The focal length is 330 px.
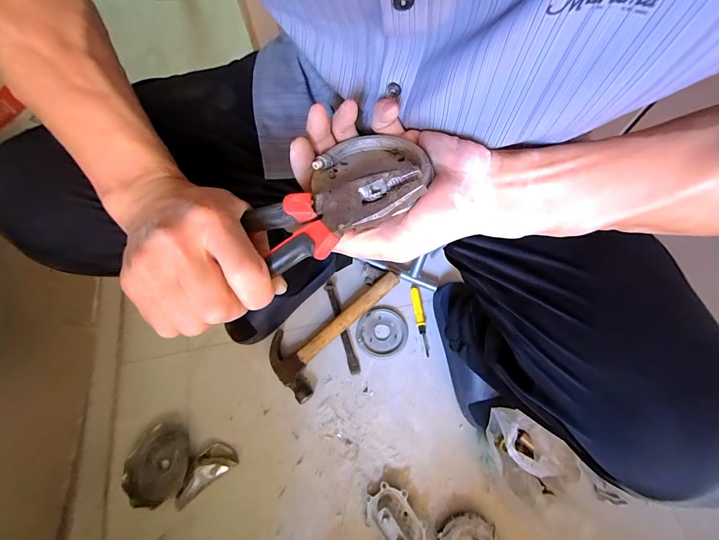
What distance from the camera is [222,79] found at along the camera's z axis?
0.33 meters

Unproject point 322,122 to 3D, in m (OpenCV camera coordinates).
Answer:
(-0.027, -0.105, 0.237)

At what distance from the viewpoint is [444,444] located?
0.60 m

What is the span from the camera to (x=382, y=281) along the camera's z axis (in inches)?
26.40

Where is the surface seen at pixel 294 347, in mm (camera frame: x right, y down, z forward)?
(-128, 154, 658)

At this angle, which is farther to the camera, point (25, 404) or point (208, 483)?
point (208, 483)

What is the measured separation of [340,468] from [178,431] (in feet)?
1.00

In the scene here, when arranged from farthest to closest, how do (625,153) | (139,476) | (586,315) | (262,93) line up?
(139,476), (262,93), (586,315), (625,153)

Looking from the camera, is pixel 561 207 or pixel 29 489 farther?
pixel 29 489

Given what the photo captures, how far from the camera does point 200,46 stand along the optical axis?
3.927 feet

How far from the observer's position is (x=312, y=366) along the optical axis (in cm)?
64.5

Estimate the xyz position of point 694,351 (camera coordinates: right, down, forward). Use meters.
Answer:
(0.212, 0.051, 0.209)

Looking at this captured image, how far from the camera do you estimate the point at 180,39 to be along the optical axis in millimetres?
1177

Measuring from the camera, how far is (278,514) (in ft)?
1.85

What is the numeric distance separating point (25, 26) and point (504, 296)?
1.315 ft

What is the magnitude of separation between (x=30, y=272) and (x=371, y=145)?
0.54 m

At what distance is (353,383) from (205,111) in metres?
0.52

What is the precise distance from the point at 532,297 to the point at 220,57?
140.1 centimetres

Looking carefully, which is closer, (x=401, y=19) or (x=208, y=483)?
(x=401, y=19)

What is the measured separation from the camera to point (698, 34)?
12.8 centimetres

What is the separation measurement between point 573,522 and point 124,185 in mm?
648

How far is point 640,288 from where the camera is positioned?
23.8 centimetres

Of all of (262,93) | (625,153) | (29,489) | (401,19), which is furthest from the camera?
(29,489)
